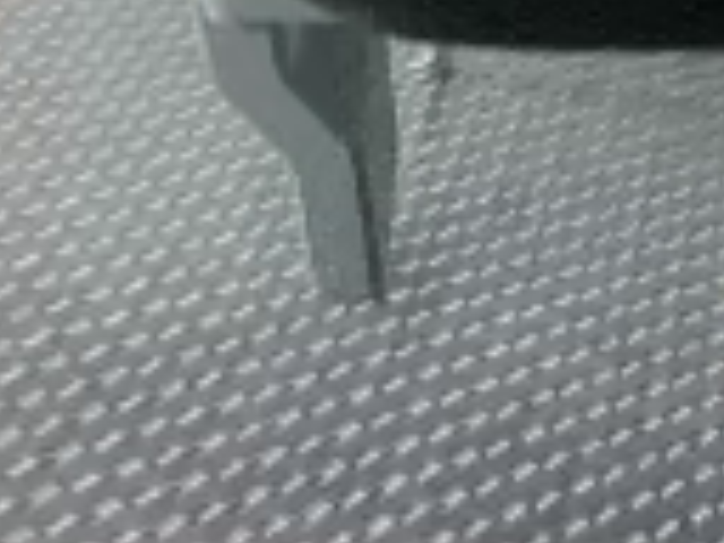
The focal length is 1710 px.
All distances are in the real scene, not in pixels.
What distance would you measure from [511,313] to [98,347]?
0.493 ft

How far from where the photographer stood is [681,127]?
774mm

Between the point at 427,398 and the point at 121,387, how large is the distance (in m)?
0.102

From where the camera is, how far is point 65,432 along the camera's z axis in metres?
0.566

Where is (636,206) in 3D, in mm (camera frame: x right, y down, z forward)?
(115, -27, 713)

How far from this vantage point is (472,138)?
29.25 inches

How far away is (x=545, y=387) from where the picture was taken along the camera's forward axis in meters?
0.609

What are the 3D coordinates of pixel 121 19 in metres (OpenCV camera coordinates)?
(-0.108, -0.114, 0.789)

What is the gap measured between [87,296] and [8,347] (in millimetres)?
37

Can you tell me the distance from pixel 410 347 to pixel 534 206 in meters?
0.112

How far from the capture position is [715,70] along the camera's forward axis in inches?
32.37

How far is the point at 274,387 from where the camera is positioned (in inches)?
23.37

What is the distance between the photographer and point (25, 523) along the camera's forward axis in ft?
1.747

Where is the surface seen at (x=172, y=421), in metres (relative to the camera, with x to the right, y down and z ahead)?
(-0.061, 0.049, 0.577)

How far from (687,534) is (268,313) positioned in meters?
0.170

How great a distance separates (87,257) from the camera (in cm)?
64.3

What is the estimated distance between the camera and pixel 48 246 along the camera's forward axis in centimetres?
64.5

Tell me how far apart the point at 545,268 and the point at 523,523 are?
14.4cm
